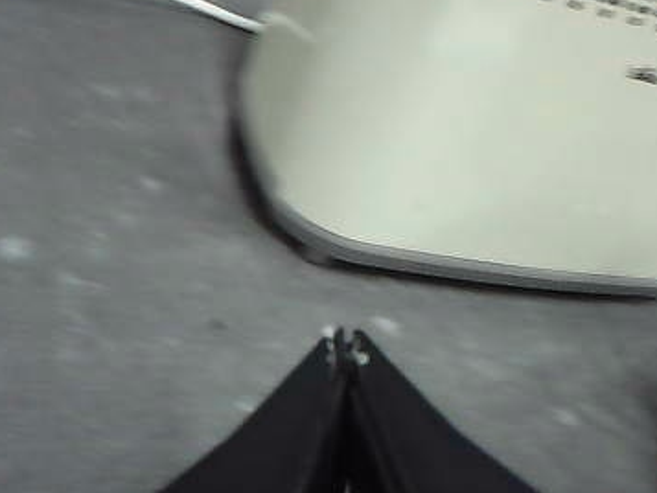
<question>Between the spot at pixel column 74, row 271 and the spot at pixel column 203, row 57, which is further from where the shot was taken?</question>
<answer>The spot at pixel column 203, row 57</answer>
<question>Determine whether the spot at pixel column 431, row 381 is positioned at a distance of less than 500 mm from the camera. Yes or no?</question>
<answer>Yes</answer>
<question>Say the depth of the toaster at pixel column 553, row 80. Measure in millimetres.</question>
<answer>299 mm</answer>
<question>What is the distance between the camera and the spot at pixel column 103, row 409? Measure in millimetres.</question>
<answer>260 mm</answer>
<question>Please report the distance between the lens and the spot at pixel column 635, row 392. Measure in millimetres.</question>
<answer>361 mm</answer>
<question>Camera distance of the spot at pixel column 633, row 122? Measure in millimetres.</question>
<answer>321 mm</answer>
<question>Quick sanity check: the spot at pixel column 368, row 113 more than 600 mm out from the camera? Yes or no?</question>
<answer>No</answer>
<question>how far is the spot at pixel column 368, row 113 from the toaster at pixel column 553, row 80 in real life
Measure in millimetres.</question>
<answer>68 mm</answer>
